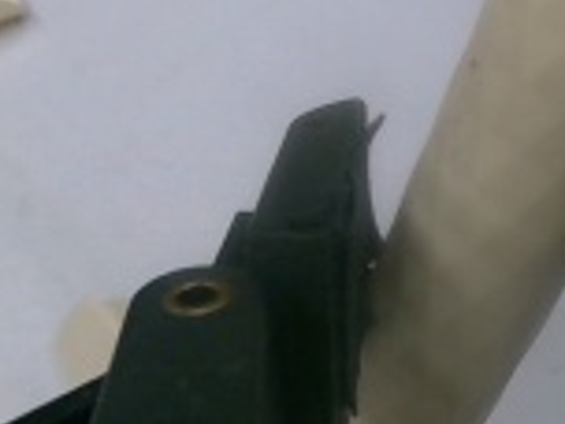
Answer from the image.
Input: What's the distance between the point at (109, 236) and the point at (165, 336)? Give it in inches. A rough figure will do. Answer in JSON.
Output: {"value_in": 8}
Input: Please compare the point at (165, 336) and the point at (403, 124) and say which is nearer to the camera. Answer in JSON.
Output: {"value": "point at (165, 336)"}
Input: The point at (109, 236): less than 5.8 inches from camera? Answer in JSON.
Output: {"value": false}
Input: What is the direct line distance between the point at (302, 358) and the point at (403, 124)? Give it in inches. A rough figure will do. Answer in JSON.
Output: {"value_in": 7}
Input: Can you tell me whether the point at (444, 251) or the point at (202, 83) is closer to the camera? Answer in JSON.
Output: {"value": "point at (444, 251)"}
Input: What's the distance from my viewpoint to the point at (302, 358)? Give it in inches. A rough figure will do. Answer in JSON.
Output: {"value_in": 3}
